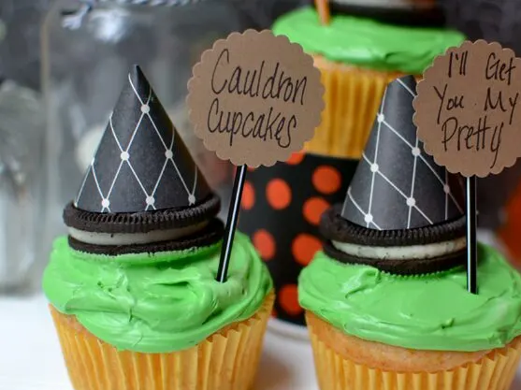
How long is the oreo cookie at pixel <159, 246> please?
The maximum extent of the oreo cookie at pixel <159, 246> is roughly 1.7 inches.
Do you know how wide the paper cake topper at pixel <253, 108> is?
The width across the paper cake topper at pixel <253, 108> works out to 1.5 inches.
Ignore everything else; how wide is the black and white cone hat at pixel <399, 199>?
For the black and white cone hat at pixel <399, 199>, the width is 1.6 inches.
In this picture, how far from the camera is the paper cake topper at pixel <253, 108>?
The camera is separated from the paper cake topper at pixel <253, 108> by 12.1 inches.
